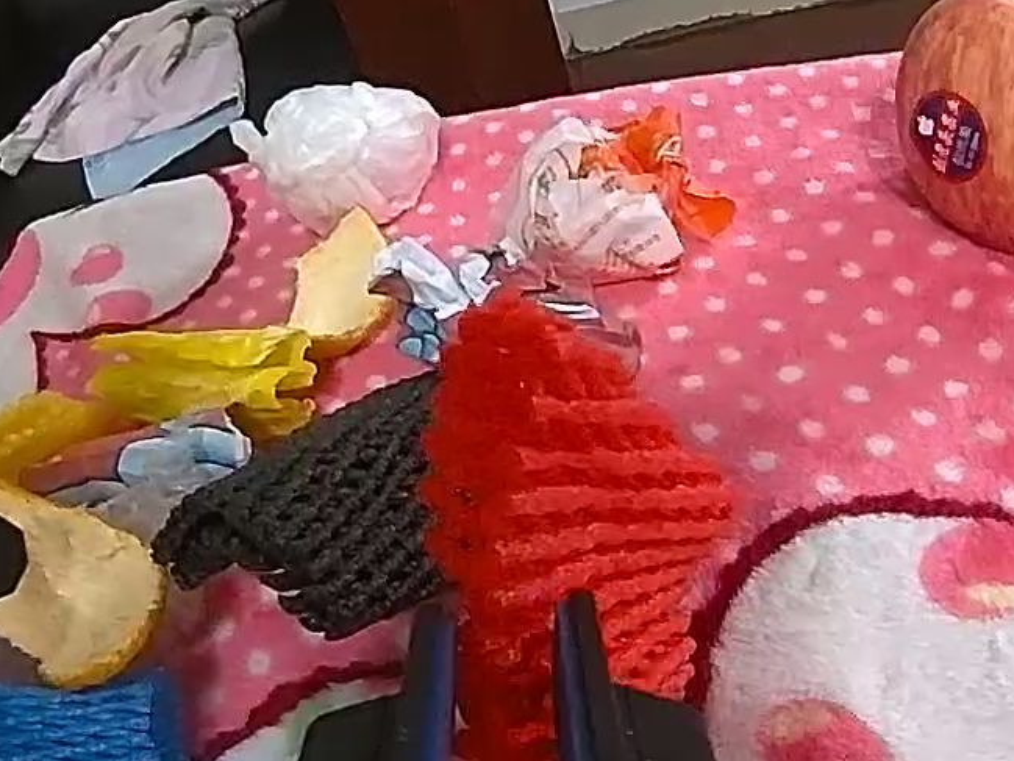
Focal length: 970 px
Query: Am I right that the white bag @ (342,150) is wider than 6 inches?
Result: No
